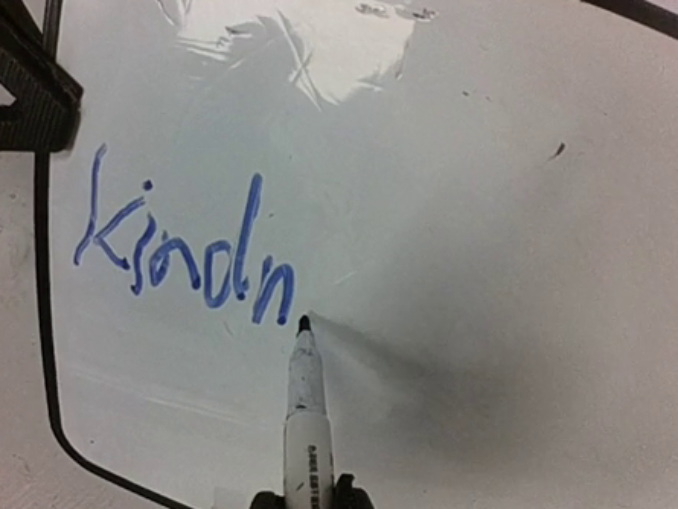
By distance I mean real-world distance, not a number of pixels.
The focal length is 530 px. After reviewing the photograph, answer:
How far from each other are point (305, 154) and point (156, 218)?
0.046 m

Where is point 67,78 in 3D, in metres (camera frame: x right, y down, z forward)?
(-0.074, -0.048, 0.125)

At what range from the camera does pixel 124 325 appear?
0.154m

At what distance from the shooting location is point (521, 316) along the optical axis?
129 millimetres

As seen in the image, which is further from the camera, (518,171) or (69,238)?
(69,238)

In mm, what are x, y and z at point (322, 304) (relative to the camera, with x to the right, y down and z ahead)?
(-4, 13, 138)

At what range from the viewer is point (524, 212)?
11.9cm

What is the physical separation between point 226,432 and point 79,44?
0.127 meters

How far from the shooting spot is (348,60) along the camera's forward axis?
11.2 cm

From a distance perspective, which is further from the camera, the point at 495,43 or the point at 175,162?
the point at 175,162

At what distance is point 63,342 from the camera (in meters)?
0.163

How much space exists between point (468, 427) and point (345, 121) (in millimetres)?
93

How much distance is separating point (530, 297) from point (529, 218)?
21mm

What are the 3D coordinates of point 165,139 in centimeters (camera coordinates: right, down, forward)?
(-4.4, -3.0, 12.8)

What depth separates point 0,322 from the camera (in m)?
0.247

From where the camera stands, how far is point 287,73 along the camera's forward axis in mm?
116

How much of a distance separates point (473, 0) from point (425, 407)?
0.352ft

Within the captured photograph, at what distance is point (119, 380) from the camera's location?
6.47 inches

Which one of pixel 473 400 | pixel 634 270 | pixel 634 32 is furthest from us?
pixel 473 400

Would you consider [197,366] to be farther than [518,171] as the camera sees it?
Yes

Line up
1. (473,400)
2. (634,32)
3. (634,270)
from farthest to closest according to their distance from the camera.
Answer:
(473,400)
(634,270)
(634,32)

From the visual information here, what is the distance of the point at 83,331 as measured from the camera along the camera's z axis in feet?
0.521

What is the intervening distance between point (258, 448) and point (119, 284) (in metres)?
0.070
